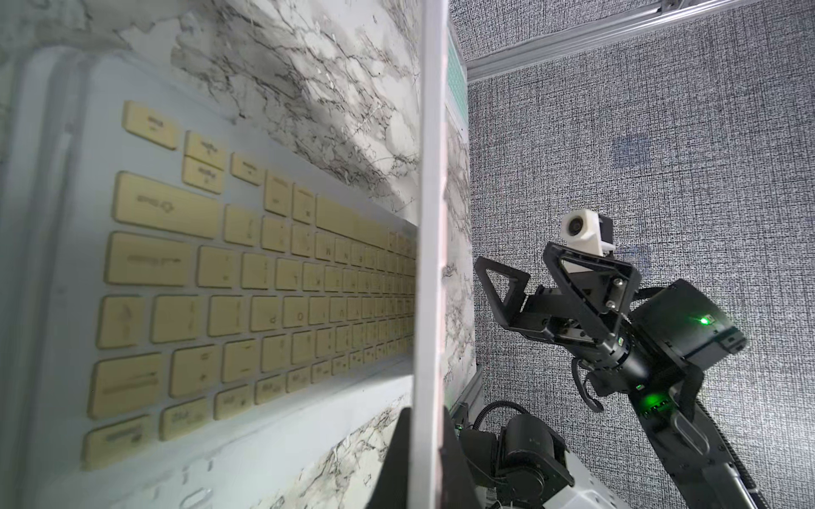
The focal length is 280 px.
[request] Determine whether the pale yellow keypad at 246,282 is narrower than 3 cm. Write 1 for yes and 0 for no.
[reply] 1
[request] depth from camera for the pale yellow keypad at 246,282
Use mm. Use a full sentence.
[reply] The distance between the lens and the pale yellow keypad at 246,282 is 116 mm.
